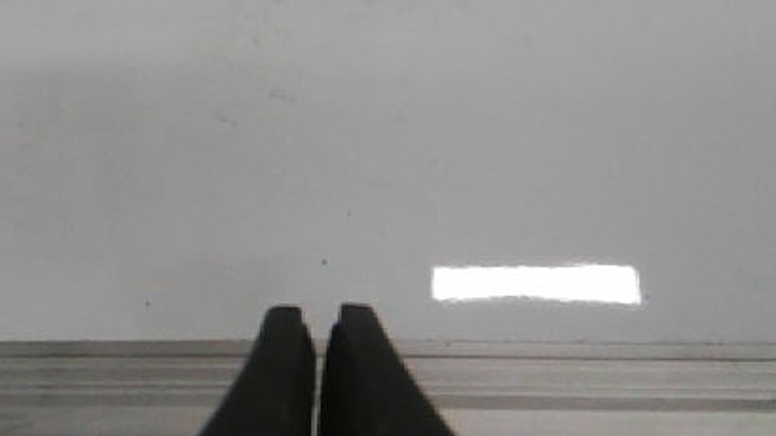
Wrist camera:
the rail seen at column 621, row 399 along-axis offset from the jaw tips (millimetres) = 43
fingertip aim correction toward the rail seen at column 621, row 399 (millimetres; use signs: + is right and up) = (56, -38)
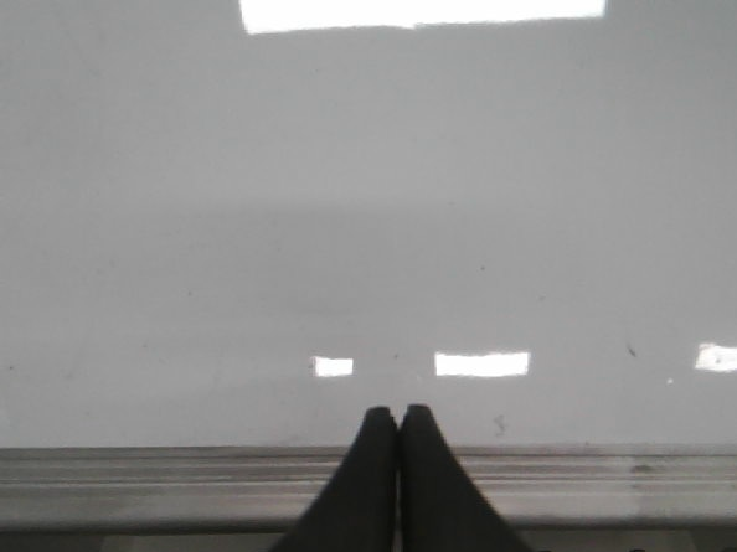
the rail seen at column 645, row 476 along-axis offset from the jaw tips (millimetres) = 34
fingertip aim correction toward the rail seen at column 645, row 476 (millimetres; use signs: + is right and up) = (64, -33)
